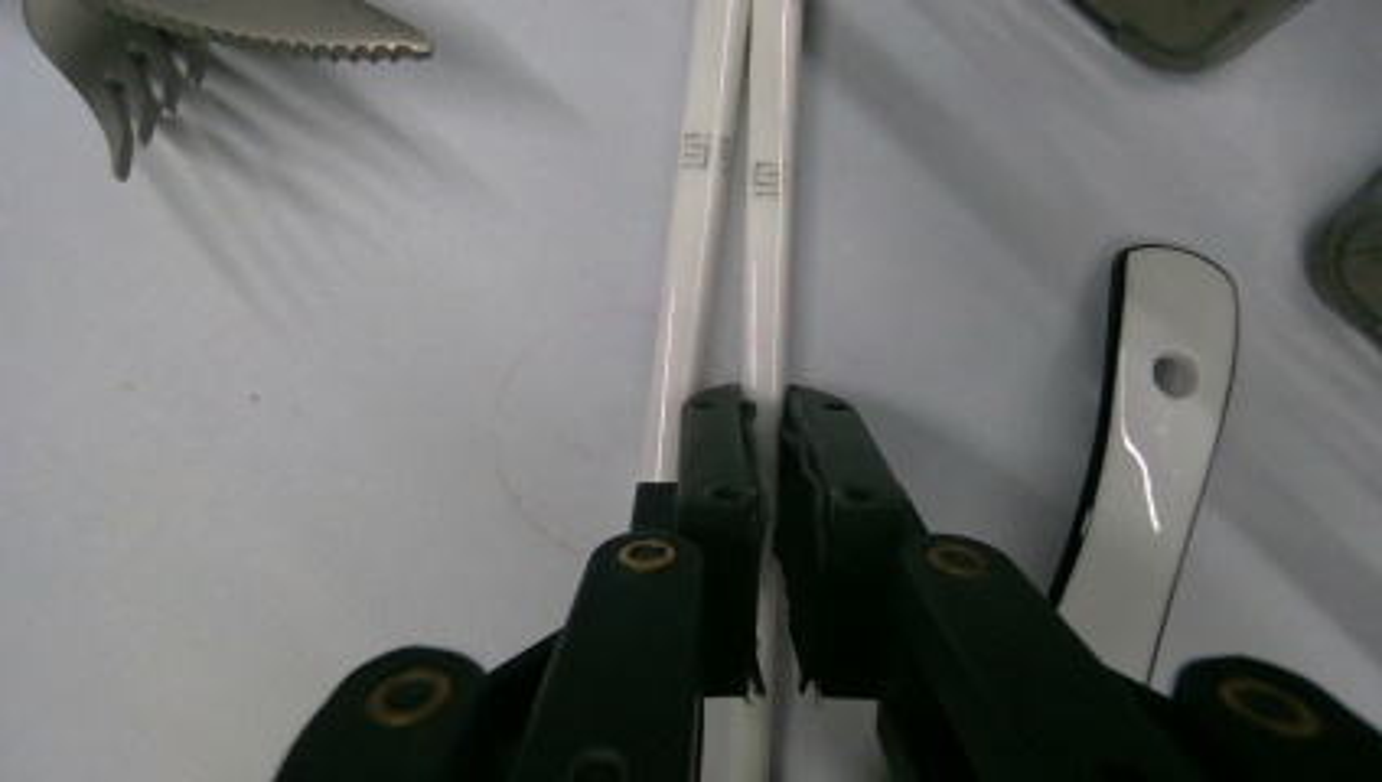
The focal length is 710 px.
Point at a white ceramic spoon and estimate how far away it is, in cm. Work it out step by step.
Position in the image: (1148, 441)
Endpoints: (1094, 452), (1206, 474)
Span in pixels = √((1206 − 1094)² + (474 − 452)²) = 114 px
Real span ≈ 1.4 cm
Depth = focal length × real span ÷ span in pixels = 710 × 1.4 ÷ 114 = 8.7 cm
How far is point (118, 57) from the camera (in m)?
0.113
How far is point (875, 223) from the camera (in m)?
0.106
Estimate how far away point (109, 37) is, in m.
0.112
